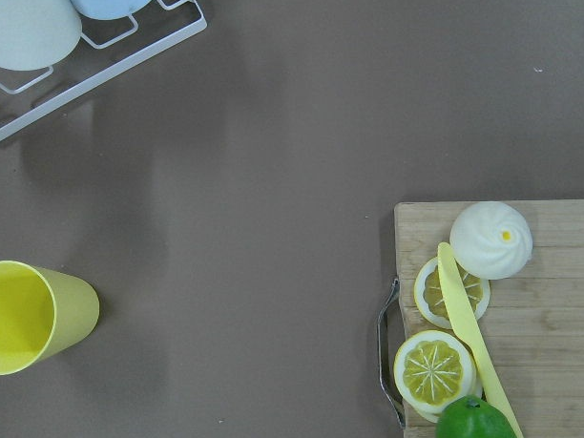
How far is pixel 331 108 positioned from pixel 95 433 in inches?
13.29

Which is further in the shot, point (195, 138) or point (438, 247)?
point (195, 138)

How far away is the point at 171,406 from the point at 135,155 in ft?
0.712

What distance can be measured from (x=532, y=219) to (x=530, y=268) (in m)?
0.040

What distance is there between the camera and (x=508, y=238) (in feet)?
1.027

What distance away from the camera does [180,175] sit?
39.2 centimetres

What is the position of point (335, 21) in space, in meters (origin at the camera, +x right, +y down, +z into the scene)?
(0.040, -0.180, 0.405)

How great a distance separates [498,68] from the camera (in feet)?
1.279

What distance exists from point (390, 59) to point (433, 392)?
0.280m

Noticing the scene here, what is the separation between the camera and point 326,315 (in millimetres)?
366

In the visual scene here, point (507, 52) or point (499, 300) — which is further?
point (507, 52)

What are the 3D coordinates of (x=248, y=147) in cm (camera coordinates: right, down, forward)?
(-3.8, -6.3, 39.2)

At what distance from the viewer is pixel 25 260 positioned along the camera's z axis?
0.388 meters

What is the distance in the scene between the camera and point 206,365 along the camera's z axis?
14.40 inches

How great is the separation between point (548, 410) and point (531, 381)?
0.081 feet

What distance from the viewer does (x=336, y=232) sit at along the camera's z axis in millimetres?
376

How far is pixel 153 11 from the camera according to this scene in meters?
0.414

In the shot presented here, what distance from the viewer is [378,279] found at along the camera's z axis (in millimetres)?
368

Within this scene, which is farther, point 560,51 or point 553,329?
point 560,51

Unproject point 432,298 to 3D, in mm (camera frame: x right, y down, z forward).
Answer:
(109, 62, 343)

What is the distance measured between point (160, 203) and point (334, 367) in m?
0.203
